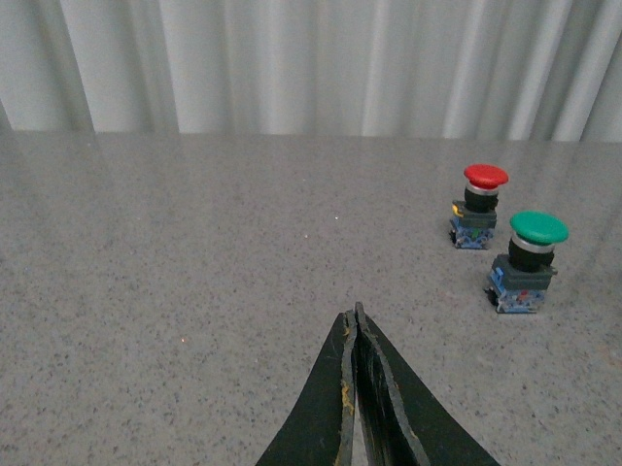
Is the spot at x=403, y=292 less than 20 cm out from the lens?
No
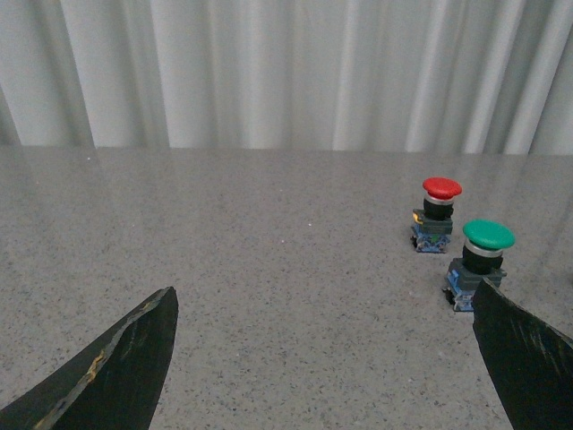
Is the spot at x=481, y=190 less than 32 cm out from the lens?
No
